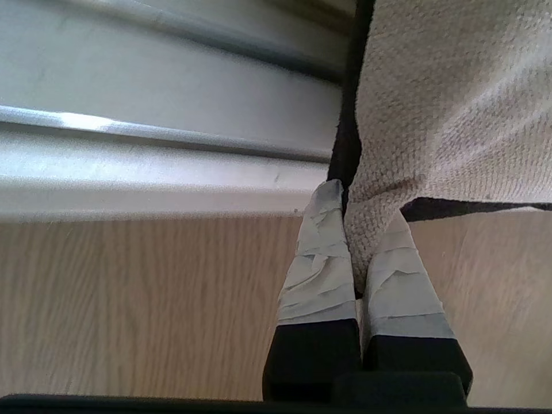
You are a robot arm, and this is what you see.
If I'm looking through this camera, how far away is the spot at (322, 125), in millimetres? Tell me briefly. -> Roughly 208 millimetres from the viewpoint.
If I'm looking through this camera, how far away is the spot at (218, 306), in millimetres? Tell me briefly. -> Roughly 300 millimetres from the viewpoint.
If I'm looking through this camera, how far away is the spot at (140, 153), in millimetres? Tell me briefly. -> Roughly 169 millimetres from the viewpoint.
